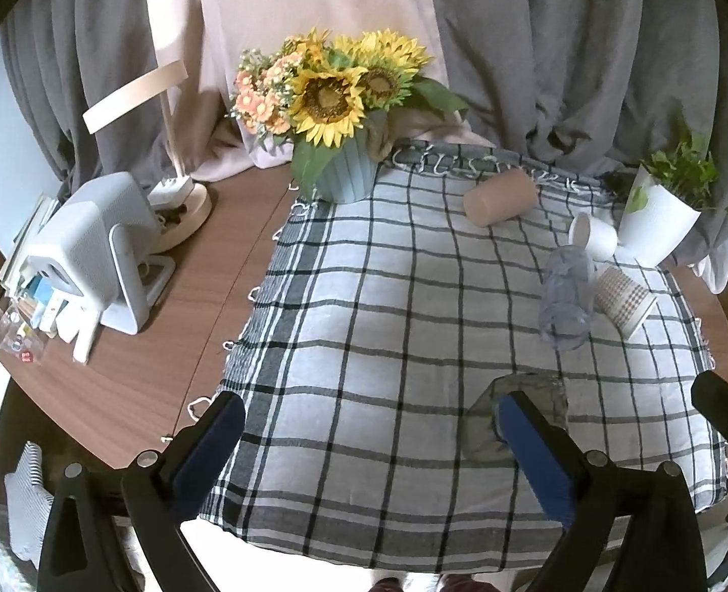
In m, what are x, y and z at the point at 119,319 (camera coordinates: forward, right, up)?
(0.347, -0.355, -0.030)

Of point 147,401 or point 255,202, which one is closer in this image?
point 147,401

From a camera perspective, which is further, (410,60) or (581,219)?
(581,219)

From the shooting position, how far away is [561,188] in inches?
19.64

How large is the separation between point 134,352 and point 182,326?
85mm

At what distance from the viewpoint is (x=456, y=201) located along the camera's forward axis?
481mm

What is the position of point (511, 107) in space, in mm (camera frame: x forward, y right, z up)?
(419, 249, 327)

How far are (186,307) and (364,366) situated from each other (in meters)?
0.259

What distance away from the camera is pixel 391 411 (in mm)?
282

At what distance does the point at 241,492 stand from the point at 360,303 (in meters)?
0.244

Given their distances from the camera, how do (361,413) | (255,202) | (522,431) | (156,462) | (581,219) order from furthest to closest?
(255,202) > (581,219) > (361,413) > (522,431) > (156,462)

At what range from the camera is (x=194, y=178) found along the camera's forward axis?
0.577 metres

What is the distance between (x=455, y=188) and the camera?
0.506m

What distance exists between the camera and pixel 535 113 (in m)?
0.416

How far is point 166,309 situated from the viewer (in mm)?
378

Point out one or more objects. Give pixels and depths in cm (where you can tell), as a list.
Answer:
- wooden table (173, 357): 33.0 cm
- houndstooth paper cup (623, 298): 28.9 cm
- white plant pot (664, 220)
- dark smoky glass cup (483, 424)
- pink cup (502, 196): 40.5 cm
- white cup (592, 235): 35.2 cm

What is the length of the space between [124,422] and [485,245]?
539 mm

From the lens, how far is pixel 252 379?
306 mm
